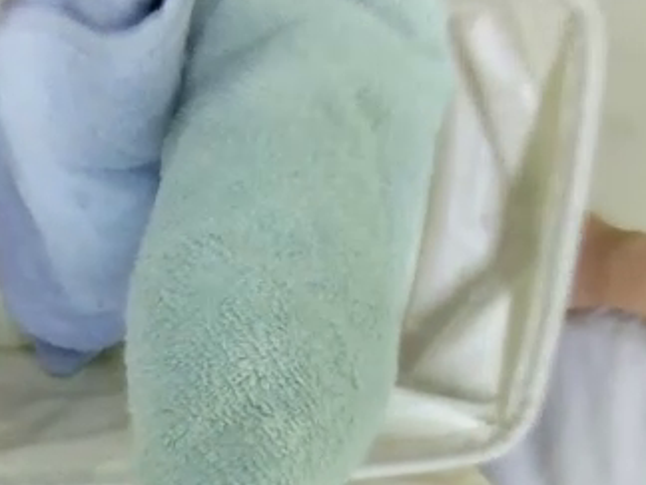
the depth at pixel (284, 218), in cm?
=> I'd estimate 14.2 cm.
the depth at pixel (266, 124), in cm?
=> I'd estimate 15.7 cm.
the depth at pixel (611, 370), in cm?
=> I'd estimate 41.0 cm.
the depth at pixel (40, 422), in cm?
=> I'd estimate 29.9 cm.
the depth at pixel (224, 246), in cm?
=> I'd estimate 13.5 cm.
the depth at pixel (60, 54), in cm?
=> I'd estimate 20.6 cm.
